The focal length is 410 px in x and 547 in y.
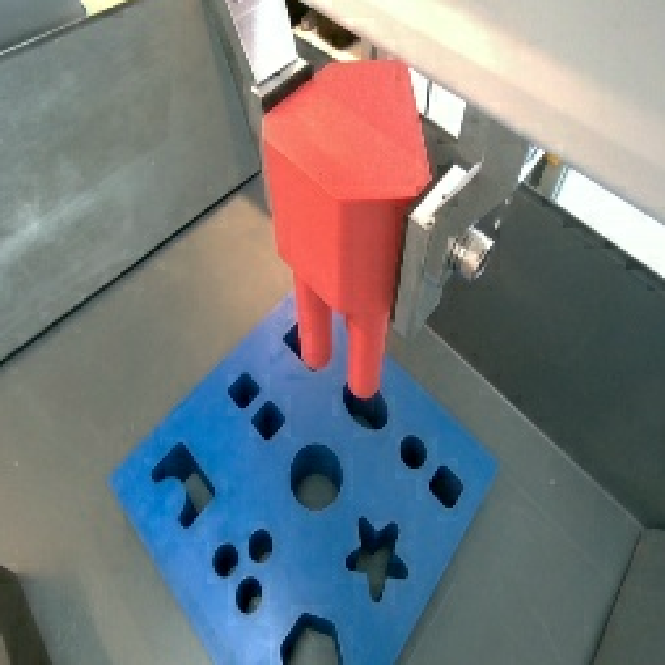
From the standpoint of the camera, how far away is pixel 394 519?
31.6 centimetres

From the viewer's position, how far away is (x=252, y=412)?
0.35 m

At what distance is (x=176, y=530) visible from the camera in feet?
1.01

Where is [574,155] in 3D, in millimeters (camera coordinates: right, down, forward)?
(40, -22, 67)

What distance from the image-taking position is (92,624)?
0.32 m

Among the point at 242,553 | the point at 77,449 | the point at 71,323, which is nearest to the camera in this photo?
the point at 242,553

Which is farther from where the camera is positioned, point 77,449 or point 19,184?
point 19,184

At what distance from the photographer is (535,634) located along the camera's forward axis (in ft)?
1.08

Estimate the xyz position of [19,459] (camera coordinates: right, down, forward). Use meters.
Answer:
(-0.298, 0.091, 0.380)

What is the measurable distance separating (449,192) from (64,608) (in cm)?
38.4

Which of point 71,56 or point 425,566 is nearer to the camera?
point 425,566

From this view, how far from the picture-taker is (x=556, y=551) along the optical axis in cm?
35.8

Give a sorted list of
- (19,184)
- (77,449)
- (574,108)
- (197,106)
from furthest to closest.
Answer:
(197,106), (19,184), (77,449), (574,108)

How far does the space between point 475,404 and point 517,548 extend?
0.357 ft

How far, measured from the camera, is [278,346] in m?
0.39

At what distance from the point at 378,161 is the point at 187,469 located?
0.31m

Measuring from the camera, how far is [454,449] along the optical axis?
345 mm

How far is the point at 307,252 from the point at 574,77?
8.7 centimetres

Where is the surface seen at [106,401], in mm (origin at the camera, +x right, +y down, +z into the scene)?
(-232, 53, 411)

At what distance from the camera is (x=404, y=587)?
11.60 inches

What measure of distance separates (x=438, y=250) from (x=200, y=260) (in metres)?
0.44

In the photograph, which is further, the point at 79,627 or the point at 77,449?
the point at 77,449
